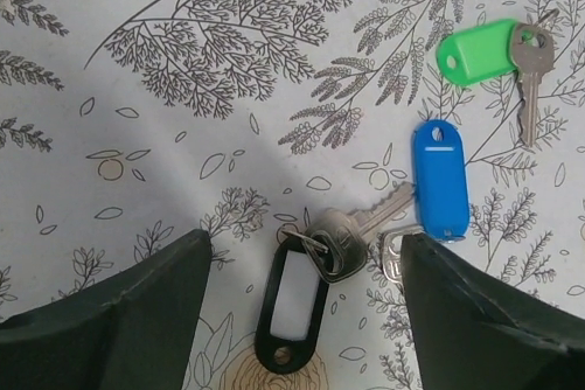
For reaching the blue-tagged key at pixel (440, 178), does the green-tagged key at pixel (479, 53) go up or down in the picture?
down
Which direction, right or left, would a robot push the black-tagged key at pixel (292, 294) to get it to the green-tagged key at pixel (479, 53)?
right
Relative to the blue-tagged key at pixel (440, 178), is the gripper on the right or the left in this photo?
left
